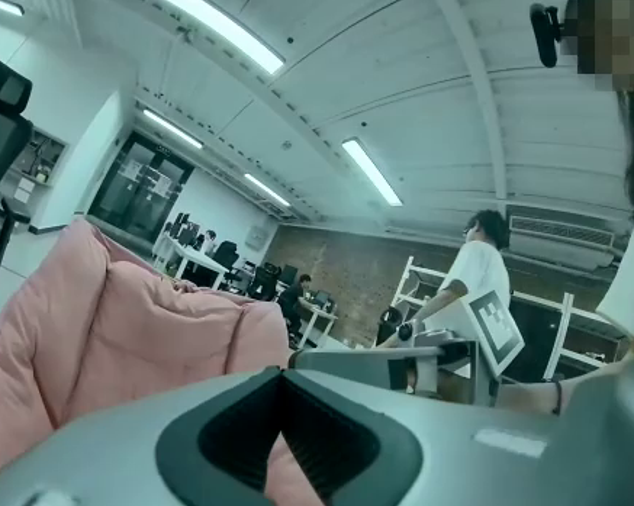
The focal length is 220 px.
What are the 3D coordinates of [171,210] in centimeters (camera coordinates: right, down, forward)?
(-334.7, -103.5, 438.9)

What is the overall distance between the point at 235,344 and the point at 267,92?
9.268 feet

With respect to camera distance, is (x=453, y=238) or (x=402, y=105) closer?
(x=402, y=105)

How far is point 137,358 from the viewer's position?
1.200 feet

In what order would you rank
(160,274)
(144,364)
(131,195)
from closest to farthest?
1. (144,364)
2. (160,274)
3. (131,195)

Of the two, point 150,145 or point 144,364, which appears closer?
point 144,364

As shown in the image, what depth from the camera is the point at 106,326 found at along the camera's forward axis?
325 mm

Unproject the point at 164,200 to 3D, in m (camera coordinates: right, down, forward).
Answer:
(-3.659, -1.338, 4.489)

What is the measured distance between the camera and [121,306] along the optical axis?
14.02 inches

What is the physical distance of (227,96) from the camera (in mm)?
2584

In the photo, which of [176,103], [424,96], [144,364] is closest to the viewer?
[144,364]

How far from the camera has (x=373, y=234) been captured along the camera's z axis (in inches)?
181.24

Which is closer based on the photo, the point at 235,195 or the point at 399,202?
the point at 399,202

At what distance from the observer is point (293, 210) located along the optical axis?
545.8cm

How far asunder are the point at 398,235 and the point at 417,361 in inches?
173.51

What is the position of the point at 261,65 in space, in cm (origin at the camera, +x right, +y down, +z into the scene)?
(-40.8, -162.7, 153.3)

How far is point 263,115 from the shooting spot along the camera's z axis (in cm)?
282.7

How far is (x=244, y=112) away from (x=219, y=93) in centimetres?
45.6

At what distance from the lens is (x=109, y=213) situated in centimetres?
368.3

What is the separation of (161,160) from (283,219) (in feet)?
11.44

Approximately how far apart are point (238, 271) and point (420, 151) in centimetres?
421.7

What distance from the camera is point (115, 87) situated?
187.9cm

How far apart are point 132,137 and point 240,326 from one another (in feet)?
19.21
